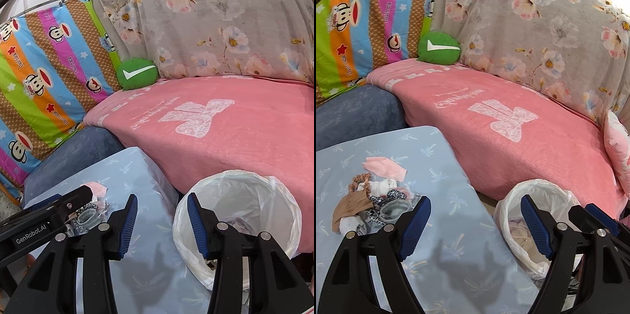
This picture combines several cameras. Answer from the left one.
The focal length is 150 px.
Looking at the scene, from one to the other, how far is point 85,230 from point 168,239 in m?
0.201

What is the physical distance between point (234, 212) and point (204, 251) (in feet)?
1.284

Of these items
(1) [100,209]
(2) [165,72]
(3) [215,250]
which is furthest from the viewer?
(2) [165,72]

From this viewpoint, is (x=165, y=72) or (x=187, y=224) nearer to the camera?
(x=187, y=224)

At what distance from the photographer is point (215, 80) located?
0.751 metres

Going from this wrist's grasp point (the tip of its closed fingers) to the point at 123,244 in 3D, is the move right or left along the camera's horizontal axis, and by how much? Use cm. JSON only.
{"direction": "left", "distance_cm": 2.5}

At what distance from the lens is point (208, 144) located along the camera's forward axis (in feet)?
1.219

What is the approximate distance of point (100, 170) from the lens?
525 millimetres

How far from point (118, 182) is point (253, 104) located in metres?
0.545

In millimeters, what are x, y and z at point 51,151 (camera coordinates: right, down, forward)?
(-802, -49, 926)

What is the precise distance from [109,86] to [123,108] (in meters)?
0.506

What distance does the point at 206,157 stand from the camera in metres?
0.368

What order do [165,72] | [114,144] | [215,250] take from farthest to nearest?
[165,72], [114,144], [215,250]

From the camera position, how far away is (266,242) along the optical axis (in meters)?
0.057

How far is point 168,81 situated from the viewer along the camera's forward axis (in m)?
1.061

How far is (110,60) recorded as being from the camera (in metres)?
1.051

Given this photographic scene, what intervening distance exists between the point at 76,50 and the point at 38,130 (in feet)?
2.149

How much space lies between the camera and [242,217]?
369 mm

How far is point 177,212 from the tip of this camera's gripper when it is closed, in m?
0.167

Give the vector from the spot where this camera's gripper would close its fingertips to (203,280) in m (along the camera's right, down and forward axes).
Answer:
(0.065, 0.148, 0.035)

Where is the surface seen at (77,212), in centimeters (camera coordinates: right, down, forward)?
(-20.3, 13.8, 32.2)

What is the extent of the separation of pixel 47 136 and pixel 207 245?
1.163m

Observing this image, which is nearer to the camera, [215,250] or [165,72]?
[215,250]

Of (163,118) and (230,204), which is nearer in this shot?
(230,204)

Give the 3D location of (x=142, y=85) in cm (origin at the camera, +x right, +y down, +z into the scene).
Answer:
(-12.7, -59.5, 114.6)

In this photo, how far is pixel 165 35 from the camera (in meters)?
0.785

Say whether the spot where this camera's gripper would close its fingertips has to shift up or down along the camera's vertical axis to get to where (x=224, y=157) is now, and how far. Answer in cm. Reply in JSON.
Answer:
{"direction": "up", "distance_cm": 4.0}
